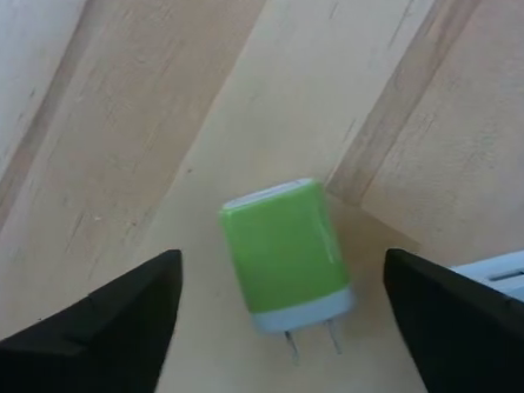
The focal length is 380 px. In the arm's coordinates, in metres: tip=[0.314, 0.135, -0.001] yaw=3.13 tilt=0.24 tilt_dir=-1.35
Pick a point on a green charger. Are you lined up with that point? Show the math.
Green charger: at (291, 273)
Spot straight below the gripper: (287, 262)
Error right in the image ≈ 0.001 m
Error up in the image ≈ 0.001 m
Image right, in the arm's axes = (cos(yaw), sin(yaw)) = (cos(3.13), sin(3.13)) = (-1.000, 0.012)
Image up, in the arm's axes = (-sin(yaw), cos(yaw)) = (-0.012, -1.000)
Move = error right × image right + error up × image up = 0.001 × (-1.000, 0.012) + 0.001 × (-0.012, -1.000) = (-0.001, -0.001) m
New position = tip + move = (0.314, 0.135) + (-0.001, -0.001) = (0.313, 0.134) m
Distance to move = √((-0.001)² + (-0.001)²) = 0.001 m
Lined up (within 0.02 m)? 0.001 < 0.02, so yes
